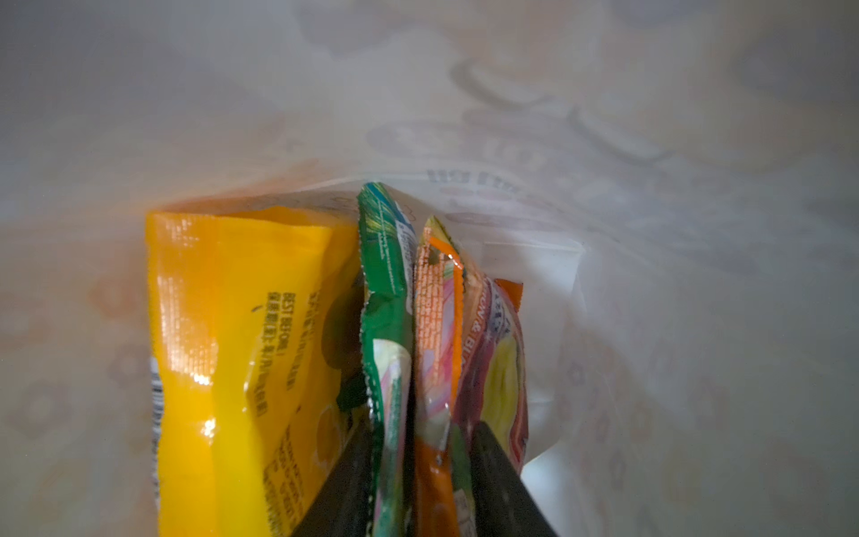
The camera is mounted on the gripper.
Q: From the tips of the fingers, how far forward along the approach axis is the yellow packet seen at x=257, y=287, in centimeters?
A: 1.6
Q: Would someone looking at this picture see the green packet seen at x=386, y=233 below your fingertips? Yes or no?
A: no
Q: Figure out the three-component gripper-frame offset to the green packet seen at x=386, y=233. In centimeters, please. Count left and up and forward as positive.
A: 1.0, 5.4, 2.7
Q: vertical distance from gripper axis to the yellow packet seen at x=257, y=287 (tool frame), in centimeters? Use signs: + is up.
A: 4.2
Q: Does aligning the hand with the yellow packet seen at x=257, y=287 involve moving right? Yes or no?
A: no
